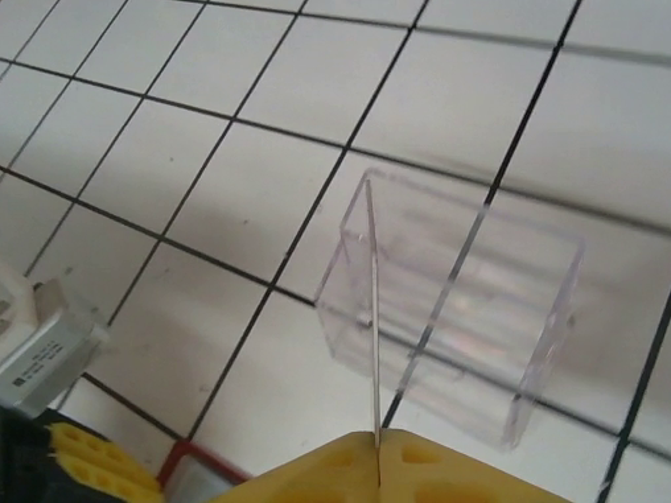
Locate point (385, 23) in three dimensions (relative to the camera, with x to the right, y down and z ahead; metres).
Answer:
(0.035, -0.161, 0.370)

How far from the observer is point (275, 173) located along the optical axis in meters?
0.35

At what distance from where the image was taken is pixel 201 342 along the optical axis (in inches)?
12.46

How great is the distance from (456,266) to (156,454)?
199 millimetres

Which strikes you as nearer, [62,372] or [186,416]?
[62,372]

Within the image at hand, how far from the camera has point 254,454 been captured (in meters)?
0.28

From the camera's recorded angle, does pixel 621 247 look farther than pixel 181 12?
No

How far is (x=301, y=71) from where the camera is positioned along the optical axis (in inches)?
14.93

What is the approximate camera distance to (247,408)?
0.29 m

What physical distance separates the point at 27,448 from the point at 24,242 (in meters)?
0.25

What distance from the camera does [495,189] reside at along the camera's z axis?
28.5cm

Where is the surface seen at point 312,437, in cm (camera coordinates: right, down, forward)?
(-1.2, 9.6, 26.7)

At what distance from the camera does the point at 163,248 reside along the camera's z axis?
35.9 cm

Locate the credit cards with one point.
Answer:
[377, 329]

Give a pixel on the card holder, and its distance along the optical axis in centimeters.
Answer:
[536,329], 24.6 centimeters

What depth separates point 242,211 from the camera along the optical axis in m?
0.35

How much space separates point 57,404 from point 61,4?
1.367 ft

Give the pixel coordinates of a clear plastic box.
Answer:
(499, 304)

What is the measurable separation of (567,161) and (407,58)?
0.13 m

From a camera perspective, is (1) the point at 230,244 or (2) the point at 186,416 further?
(1) the point at 230,244
